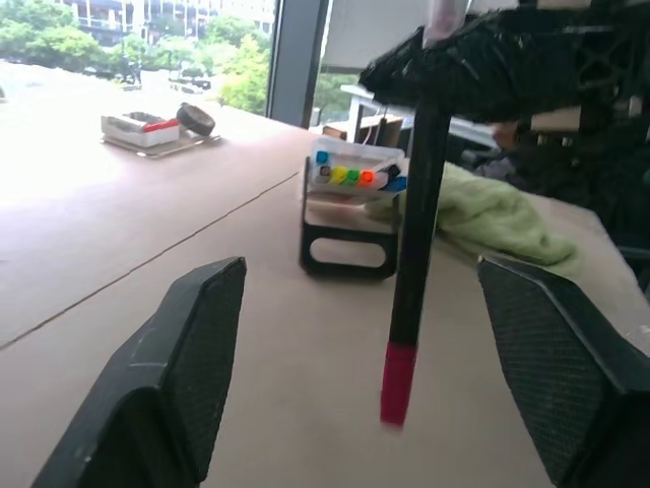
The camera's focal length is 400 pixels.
> Camera distance of the crumpled pale-green cloth at (489, 219) (cm)? Tell me briefly.
Looks like 36.5 cm.
> What's the distance from my viewpoint to the pen holder at (347, 188) (cm)? Tell me briefly.
Approximately 30.3 cm.
> what depth is the spot at (411, 83) at
(in cm) Tell me briefly.
Maybe 11.2 cm.
> Kindly provide the distance between the spot at (416, 204) and the pen holder at (347, 188). (in cm) Answer in a sentence.
I get 18.9 cm.
> Which object lies further away from the lens, the spot at (416, 204) or the spot at (218, 323)? Answer in a sentence.
The spot at (416, 204) is the more distant one.
> Measure the spot at (563, 474) to the crumpled pale-green cloth at (489, 219), straight line. (in cm) Answer in a sentence.
It's about 32.5 cm.
> How far away does the spot at (579, 403) sit from the point where this was shot (cm)? Tell me briefly.
About 6.3 cm from the camera.
